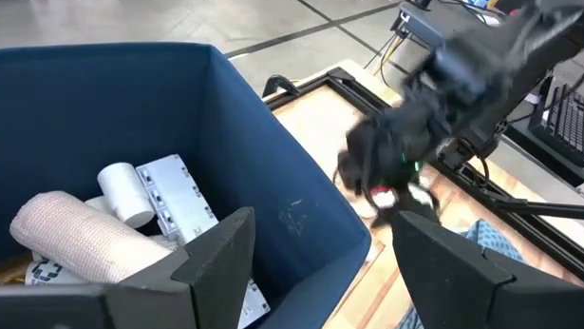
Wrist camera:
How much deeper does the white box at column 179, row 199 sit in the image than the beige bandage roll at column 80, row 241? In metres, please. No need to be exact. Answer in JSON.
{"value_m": 0.06}
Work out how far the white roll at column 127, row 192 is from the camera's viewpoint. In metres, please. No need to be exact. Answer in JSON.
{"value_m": 0.35}
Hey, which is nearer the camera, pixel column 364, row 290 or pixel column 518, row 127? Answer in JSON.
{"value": "pixel column 364, row 290"}
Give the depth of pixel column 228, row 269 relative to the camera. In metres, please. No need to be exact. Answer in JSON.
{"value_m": 0.08}
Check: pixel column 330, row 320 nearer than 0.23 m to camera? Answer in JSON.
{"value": false}
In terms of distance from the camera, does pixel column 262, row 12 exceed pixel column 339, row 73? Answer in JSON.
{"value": true}
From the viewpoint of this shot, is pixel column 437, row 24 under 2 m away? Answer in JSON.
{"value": true}
